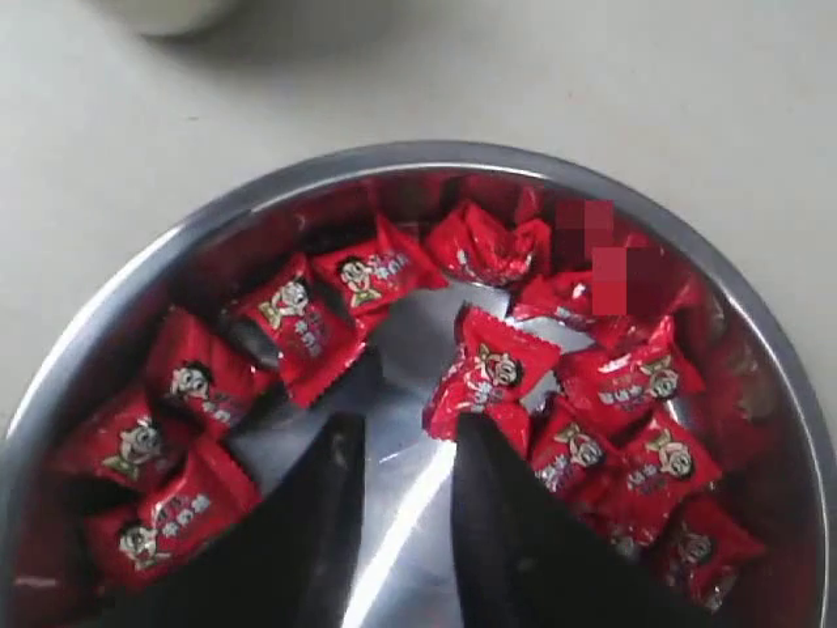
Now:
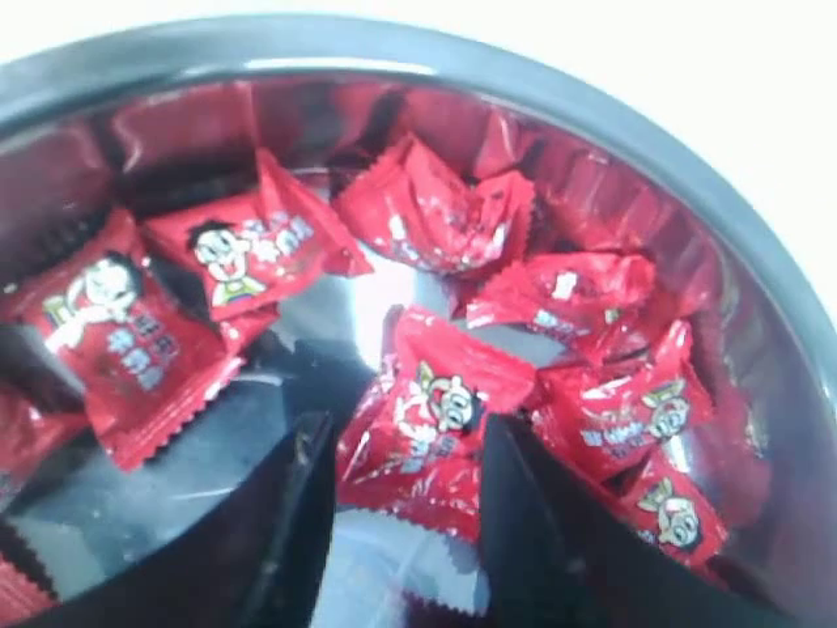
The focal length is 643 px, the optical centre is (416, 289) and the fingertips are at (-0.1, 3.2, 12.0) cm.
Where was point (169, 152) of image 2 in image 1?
[326, 219]
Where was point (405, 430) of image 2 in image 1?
[471, 386]
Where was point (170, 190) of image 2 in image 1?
[326, 240]
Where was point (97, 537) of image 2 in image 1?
[281, 452]
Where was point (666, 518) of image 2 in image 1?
[665, 456]
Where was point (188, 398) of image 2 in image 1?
[335, 365]
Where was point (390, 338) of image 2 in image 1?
[460, 328]
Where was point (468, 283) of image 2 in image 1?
[514, 293]
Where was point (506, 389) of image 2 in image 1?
[540, 361]
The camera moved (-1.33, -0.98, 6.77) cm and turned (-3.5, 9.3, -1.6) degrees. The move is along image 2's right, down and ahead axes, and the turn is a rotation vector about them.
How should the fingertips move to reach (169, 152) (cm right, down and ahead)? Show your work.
Same point in image 1: (326, 219)
Lens distortion: small
Corrected for the turn = (326, 219) rotated by (3.5, -9.3, 1.6) degrees = (217, 171)
Shift in x = 217 - 169 = 48 px
Pixels from centre = 217 - 416 = -199 px
Depth = (focal length * move right - pixels from centre * move ahead) / shift = (643 * (-1.33) - (-199) * 6.77) / 48 = (-855.19 - (-1347.23)) / 48 = 492.04 / 48 = 10.3 cm
Right of the camera = (x - centre x) * depth / focal length = (169 - 416) * 10.3 / 643 = -4.0 cm
Down from the camera = (y - centre y) * depth / focal length = (152 - 289) * 10.3 / 643 = -2.2 cm
Offset = (right, down, depth) - fingertips = (-4.0, -2.2, 10.3) - (-0.1, 3.2, 12.0) = (-3.9, -5.4, -1.7) cm
Would the fingertips close on that exact spot? no
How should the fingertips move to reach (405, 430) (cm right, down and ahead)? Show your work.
Same point in image 1: (471, 386)
Lens distortion: small
Corrected for the turn = (471, 386) rotated by (3.5, -9.3, 1.6) degrees = (364, 346)
Shift in y = 346 - 430 = -84 px
Pixels from centre = 346 - 289 = 57 px
Depth = (focal length * move down - pixels from centre * move ahead) / shift = (643 * (-0.98) - 57 * 6.77) / (-84) = (-630.14 - 385.89) / (-84) = -1016.03 / (-84) = 12.1 cm
Right of the camera = (x - centre x) * depth / focal length = (405 - 416) * 12.1 / 643 = -0.2 cm
Down from the camera = (y - centre y) * depth / focal length = (430 - 289) * 12.1 / 643 = 2.7 cm
Offset = (right, down, depth) - fingertips = (-0.2, 2.7, 12.1) - (-0.1, 3.2, 12.0) = (-0.1, -0.5, 0.1) cm
Would the fingertips close on that exact spot? yes
